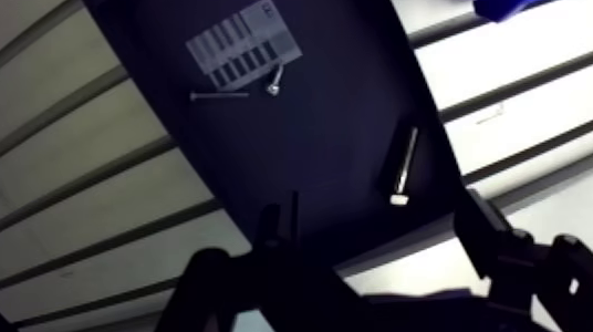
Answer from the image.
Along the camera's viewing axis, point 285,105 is 22.9 cm out.
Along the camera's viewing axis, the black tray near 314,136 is 23.8 cm out.
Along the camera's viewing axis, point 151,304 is 31.4 cm out.
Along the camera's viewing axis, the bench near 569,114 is 23.9 cm out.
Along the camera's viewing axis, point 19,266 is 29.6 cm out.
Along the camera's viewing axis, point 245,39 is 21.0 cm out.
